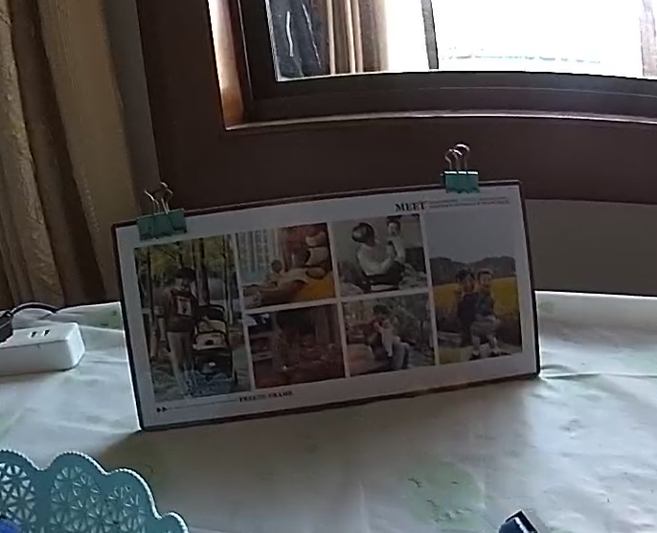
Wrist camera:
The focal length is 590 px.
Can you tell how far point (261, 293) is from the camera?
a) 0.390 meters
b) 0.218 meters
a
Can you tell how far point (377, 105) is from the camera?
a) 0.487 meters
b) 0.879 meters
b
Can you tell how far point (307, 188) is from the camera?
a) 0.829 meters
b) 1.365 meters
a
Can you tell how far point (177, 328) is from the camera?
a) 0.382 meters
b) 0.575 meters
a
